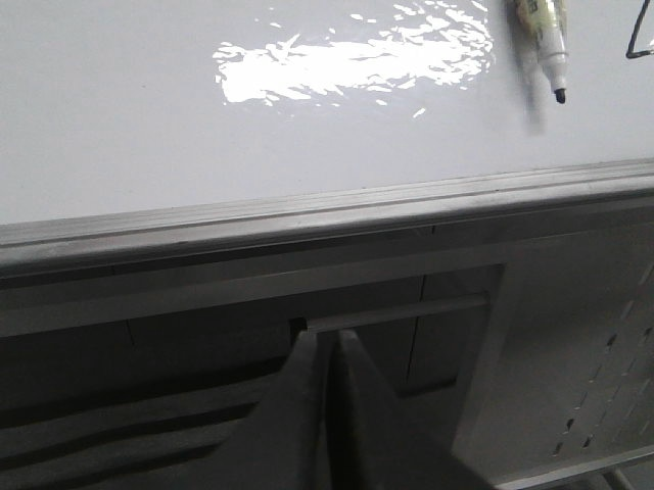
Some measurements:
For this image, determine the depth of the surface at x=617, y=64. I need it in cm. Looks like 29.9 centimetres.
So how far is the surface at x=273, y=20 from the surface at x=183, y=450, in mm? approx 306 millimetres
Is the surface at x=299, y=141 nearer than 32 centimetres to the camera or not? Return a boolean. true
